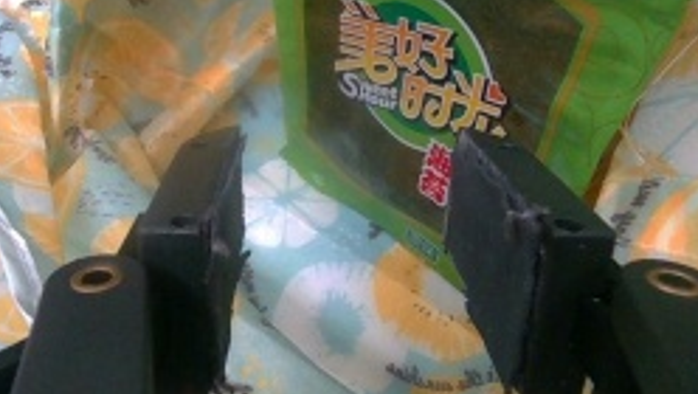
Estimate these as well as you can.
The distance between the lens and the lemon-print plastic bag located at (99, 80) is 23.1 cm.
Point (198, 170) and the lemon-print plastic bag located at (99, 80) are 16.4 cm apart.
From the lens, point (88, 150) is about 18.3 cm away.
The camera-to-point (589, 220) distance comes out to 7.8 cm.
